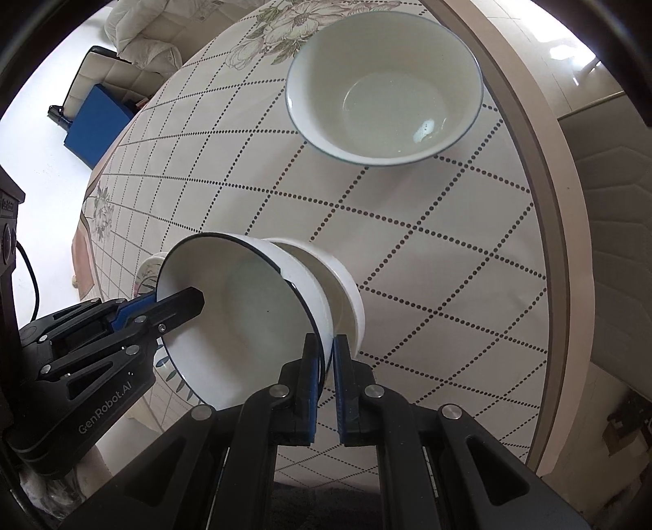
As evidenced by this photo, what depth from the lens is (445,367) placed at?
0.610ft

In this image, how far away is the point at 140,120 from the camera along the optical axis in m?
0.275

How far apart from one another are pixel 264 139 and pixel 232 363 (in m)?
0.194

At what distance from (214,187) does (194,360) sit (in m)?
0.177

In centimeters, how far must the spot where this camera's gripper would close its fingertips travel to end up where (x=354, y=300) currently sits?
3.5

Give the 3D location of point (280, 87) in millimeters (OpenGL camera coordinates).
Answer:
(-41, 178, -186)

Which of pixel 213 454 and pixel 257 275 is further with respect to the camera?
pixel 257 275

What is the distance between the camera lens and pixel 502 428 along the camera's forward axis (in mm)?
171

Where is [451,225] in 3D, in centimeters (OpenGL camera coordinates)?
(9.3, 3.7, -16.4)

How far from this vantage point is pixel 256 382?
156 millimetres

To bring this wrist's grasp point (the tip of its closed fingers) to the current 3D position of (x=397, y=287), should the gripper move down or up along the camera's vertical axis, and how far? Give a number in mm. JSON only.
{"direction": "up", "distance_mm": 28}

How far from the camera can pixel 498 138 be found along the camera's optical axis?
133 mm

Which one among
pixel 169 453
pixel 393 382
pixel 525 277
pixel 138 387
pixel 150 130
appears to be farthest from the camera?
pixel 150 130

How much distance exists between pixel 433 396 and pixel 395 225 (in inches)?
6.13

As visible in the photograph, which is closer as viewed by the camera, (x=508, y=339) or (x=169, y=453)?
(x=169, y=453)

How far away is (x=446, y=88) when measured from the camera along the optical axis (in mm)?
137

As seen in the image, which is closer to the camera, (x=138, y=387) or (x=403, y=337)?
(x=138, y=387)

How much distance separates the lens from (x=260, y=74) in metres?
0.189

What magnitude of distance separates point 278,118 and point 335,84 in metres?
0.061

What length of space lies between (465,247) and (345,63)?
184mm

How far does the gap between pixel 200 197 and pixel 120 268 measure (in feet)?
0.970

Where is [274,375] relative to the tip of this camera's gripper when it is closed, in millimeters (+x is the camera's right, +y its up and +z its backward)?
(-35, -32, -31)

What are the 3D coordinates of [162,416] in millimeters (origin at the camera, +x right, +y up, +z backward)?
(-398, -346, -451)

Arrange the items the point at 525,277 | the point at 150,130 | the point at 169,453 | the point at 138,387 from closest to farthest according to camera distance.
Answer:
1. the point at 169,453
2. the point at 138,387
3. the point at 525,277
4. the point at 150,130

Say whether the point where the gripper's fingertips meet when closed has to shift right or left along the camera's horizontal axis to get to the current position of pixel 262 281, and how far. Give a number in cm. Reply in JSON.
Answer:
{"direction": "left", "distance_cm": 4.1}

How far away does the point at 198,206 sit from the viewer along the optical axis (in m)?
0.250

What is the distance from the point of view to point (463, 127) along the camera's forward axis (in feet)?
0.310
